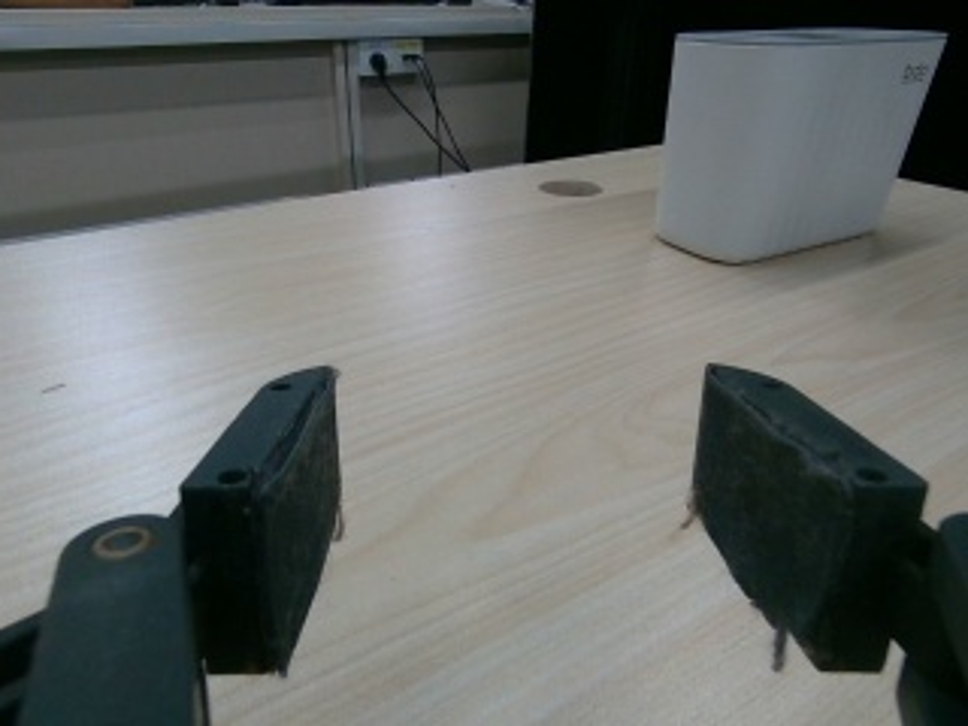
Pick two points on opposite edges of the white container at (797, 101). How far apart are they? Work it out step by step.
True size ≈ 14.0 cm
Opposite edges: (666, 139), (902, 150)
Size in pixels = √((902 - 666)² + (150 - 139)²) = 236 px
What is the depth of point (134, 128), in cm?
137.4
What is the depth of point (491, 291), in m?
0.329
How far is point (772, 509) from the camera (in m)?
0.081
